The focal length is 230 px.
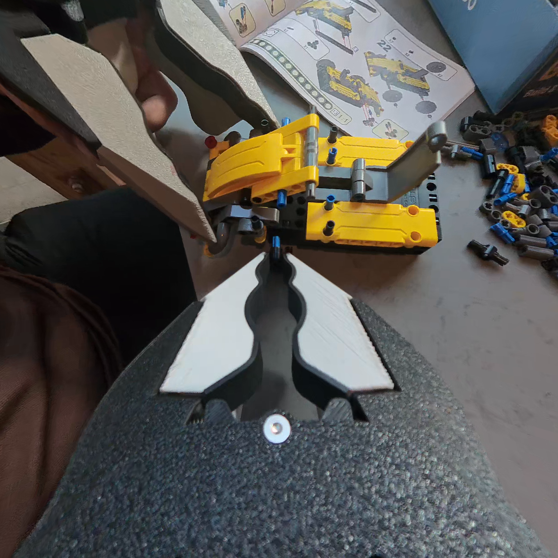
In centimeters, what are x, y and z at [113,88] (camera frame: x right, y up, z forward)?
(-7.2, 8.3, 10.2)

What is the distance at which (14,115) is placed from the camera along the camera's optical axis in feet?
0.507

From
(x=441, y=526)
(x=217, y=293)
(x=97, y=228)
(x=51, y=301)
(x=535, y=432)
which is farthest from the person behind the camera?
(x=97, y=228)

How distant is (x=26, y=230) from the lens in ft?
0.946

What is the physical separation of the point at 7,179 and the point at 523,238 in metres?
1.671

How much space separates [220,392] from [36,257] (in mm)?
346

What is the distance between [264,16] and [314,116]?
19.0cm

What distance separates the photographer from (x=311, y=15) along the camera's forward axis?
21.0cm

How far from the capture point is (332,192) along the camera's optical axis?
0.139 meters

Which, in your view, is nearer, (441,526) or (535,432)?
(441,526)

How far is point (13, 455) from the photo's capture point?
0.134 metres

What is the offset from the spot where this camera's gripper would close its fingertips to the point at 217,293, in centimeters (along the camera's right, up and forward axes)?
(-2.6, -2.0, -5.3)

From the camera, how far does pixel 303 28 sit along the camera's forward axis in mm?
206

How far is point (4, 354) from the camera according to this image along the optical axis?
0.495 feet

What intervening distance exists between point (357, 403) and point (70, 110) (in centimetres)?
14.9

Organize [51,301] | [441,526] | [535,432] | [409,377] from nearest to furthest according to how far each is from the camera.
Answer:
[441,526] < [409,377] < [535,432] < [51,301]

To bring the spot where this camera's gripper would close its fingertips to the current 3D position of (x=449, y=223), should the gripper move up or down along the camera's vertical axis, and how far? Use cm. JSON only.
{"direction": "up", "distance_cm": 2.6}

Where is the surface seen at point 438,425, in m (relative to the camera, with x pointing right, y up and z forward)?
(0.038, -0.035, 0.056)

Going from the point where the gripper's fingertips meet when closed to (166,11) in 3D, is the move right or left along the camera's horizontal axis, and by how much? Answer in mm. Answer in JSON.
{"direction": "left", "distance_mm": 55}

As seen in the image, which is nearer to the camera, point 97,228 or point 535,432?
point 535,432

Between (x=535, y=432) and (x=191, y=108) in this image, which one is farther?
(x=191, y=108)

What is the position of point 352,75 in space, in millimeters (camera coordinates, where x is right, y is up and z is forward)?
(63, 176, 203)

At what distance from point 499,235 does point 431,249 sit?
0.156 feet

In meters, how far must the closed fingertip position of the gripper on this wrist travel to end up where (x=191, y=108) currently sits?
0.125

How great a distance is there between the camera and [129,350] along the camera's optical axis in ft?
0.857

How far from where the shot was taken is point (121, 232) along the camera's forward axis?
301 millimetres

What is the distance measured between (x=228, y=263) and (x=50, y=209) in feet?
1.026
